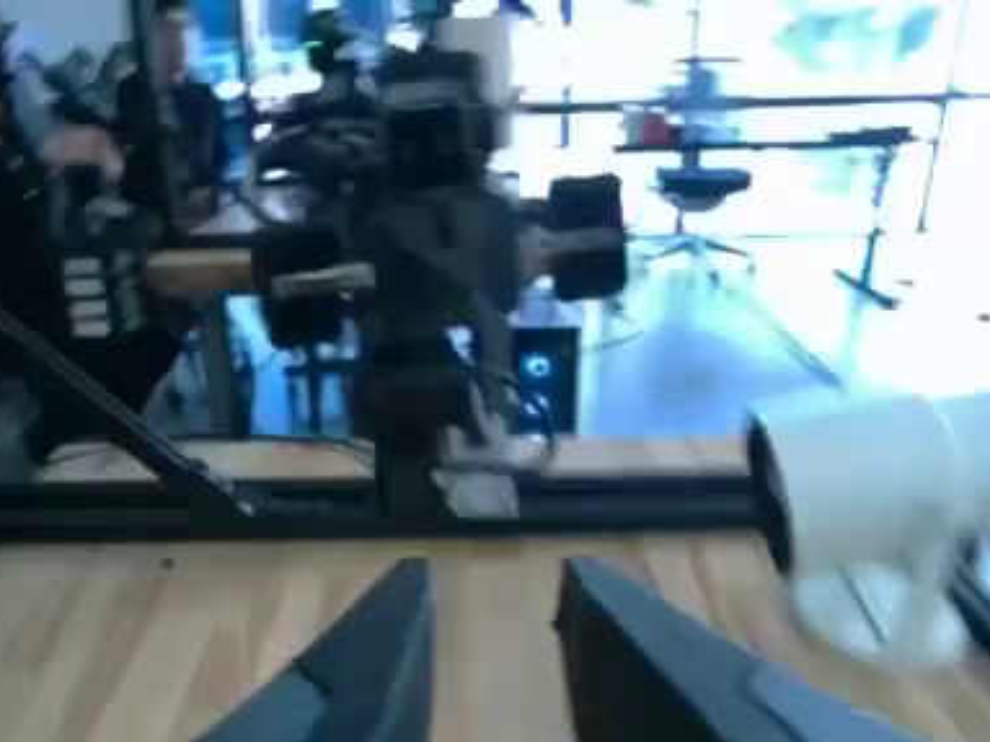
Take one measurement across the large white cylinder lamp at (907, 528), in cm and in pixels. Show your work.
Physical size ≈ 16.7 cm
Edge pixels: (906, 395), (909, 667)
Size in the image = √((909 − 906)² + (667 − 395)²) = 272 px
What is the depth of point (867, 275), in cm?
407.8
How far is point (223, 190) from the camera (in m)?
1.938
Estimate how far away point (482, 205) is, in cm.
40.2
